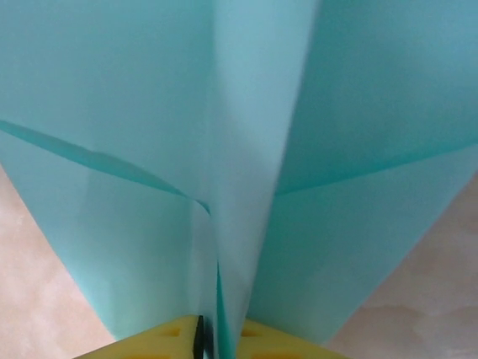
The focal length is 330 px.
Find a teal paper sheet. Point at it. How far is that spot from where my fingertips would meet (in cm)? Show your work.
Where the fingertips would meet: pixel (211, 331), depth ≈ 9.3 cm
Teal paper sheet: pixel (219, 159), depth ≈ 8.0 cm
Ahead = object depth - fingertip depth = 8.0 - 9.3 = -1.3 cm
Right of the fingertips ≈ 0.2 cm
Down from the fingertips ≈ -4.6 cm
Distance = √(ahead² + right² + down²) = √((-1.3)² + 0.2² + (-4.6)²) = 4.8 cm
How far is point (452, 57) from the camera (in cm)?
6.5
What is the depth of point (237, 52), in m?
0.073
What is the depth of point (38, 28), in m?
0.081
